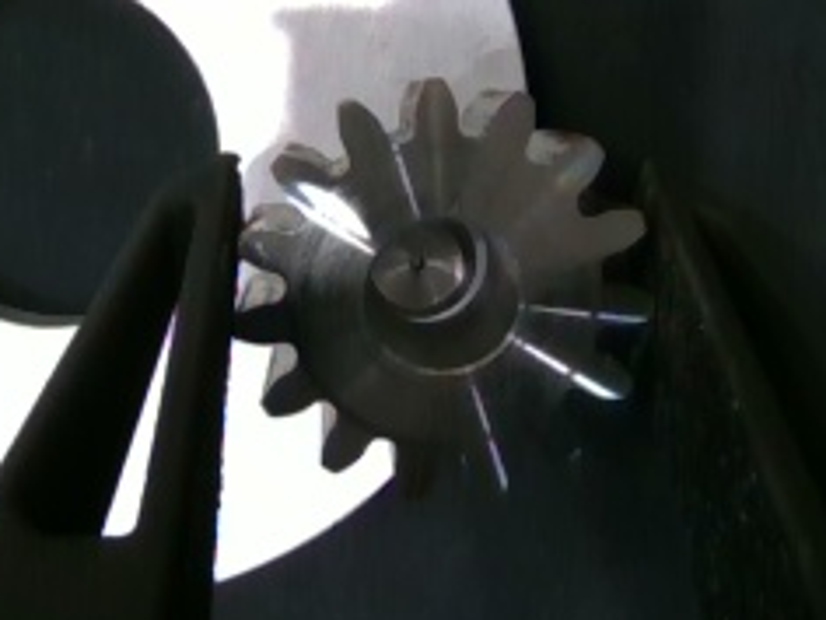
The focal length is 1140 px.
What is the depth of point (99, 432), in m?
0.09
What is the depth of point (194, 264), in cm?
10.3
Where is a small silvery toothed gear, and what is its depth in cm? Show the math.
Location: (428, 302)
Edges: (442, 82), (442, 467)
Apparent size = 467 - 82 = 385 px
True size ≈ 4.0 cm
Distance = focal length · true size / apparent size = 1140 · 4.0 / 385 = 11.8 cm
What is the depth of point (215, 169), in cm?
12.1
